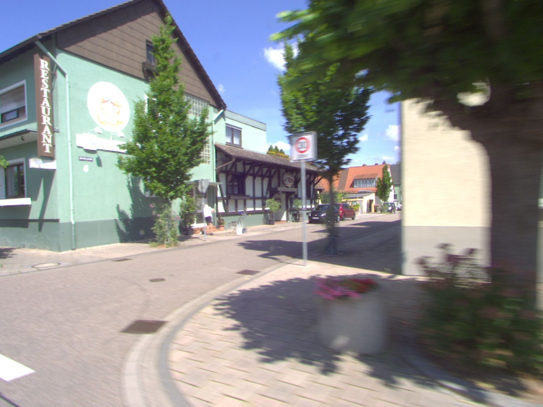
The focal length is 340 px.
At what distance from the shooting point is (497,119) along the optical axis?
10.4 ft

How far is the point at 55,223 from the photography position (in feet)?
41.2

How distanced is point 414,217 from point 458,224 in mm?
720

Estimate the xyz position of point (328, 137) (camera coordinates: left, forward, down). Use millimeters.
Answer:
(-1453, 9030, -1627)

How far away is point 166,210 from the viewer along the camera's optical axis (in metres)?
13.6

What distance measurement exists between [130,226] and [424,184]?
12618 mm

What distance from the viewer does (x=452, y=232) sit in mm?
6350

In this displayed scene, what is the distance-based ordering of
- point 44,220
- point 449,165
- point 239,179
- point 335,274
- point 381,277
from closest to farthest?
point 449,165
point 381,277
point 335,274
point 44,220
point 239,179

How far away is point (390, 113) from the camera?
3.63 metres

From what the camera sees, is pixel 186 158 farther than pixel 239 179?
No

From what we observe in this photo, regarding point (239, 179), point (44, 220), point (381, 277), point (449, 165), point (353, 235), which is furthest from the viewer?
point (239, 179)

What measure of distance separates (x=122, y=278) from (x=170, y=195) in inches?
244

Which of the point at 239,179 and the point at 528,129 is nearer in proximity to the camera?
the point at 528,129

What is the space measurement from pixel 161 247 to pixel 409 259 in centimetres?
970

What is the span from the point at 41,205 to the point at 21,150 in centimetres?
266

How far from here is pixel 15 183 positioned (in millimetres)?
15284

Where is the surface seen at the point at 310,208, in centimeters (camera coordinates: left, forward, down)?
(-368, 3369, 47)

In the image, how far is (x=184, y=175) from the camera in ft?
45.3

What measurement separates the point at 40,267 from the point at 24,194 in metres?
6.33

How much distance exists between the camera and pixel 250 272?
8501 millimetres

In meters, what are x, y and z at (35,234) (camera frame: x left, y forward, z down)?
(9.54, 13.30, 1.22)

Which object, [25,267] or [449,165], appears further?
[25,267]

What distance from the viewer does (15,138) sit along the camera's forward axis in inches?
491
